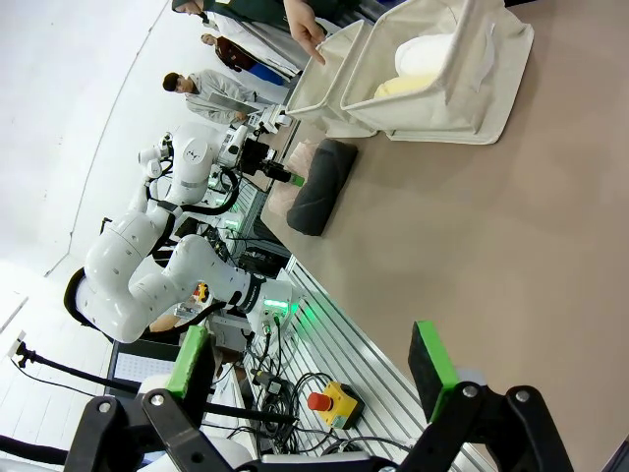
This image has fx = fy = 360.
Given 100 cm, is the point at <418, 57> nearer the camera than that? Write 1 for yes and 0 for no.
1
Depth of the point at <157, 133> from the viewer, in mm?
4615 mm
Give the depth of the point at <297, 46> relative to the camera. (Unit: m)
1.944 m
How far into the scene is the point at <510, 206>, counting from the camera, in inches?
14.7 in
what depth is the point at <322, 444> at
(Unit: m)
0.727 m
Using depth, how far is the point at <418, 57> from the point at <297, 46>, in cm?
171.8 cm
